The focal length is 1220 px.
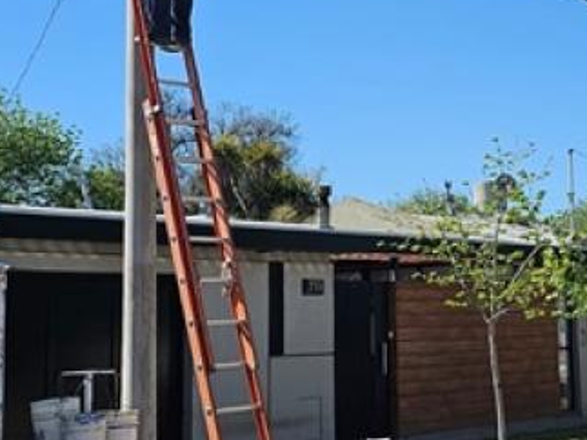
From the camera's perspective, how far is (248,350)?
8.65m

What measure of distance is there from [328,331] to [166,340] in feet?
8.91

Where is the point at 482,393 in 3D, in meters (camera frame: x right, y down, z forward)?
(3.02, 2.76, 19.58)

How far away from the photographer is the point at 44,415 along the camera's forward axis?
922cm

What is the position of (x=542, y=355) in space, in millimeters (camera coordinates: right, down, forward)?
(4326, 2344, 21246)

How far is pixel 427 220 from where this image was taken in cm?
1699

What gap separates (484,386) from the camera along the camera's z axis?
19.6 meters

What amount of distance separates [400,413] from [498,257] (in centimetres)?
312

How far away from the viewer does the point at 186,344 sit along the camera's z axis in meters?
15.4

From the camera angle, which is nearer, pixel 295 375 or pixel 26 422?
pixel 26 422

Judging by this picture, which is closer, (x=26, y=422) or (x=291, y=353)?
(x=26, y=422)

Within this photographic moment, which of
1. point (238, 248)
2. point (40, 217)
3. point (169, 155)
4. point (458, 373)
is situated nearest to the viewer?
point (169, 155)

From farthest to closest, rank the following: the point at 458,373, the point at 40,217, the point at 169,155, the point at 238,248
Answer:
the point at 458,373
the point at 238,248
the point at 40,217
the point at 169,155

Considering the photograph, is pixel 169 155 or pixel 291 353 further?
pixel 291 353

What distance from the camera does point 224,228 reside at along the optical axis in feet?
29.6

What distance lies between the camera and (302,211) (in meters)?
42.3

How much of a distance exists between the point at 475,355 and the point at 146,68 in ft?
37.3

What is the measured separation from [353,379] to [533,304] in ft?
15.4

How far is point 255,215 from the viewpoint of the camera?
1662 inches

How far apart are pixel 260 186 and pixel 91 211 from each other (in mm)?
29103

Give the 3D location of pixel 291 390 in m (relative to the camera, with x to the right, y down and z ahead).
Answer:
(-0.02, 2.27, 16.46)

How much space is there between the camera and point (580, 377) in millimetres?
21953

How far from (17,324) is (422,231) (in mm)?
5486
